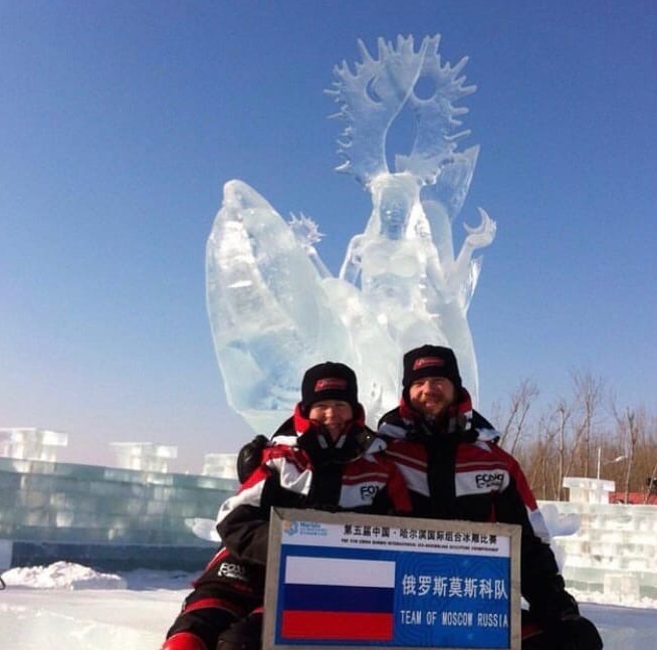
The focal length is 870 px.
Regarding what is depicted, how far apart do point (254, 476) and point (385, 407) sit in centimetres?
793

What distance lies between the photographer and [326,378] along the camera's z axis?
2533 millimetres

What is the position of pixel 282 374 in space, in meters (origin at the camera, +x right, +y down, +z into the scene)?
(-0.53, 0.57, 10.14)

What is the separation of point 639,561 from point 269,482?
1139cm

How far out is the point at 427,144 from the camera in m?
10.7

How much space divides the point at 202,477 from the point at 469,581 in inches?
395

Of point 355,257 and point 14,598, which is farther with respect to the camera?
point 355,257

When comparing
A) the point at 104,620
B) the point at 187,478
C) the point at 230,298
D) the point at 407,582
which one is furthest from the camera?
the point at 187,478

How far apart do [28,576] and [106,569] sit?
219 cm

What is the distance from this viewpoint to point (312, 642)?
2.01 meters

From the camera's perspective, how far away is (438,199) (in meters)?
10.7

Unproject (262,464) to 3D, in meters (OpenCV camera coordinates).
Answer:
(-0.18, 0.39, 2.40)

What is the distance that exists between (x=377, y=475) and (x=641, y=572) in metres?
10.7

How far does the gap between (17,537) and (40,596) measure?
711 cm

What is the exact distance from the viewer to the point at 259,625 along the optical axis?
6.99 ft

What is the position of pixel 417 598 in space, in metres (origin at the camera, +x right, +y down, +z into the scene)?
(0.22, 0.67, 2.12)

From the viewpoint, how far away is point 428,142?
10728 mm

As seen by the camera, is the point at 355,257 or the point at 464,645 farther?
the point at 355,257

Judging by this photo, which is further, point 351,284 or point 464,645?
point 351,284

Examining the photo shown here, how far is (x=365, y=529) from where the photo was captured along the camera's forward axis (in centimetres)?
209

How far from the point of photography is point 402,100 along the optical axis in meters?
10.6

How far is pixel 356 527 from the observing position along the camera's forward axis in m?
2.08

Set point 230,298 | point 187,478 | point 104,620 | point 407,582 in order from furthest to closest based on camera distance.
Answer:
point 187,478, point 230,298, point 104,620, point 407,582
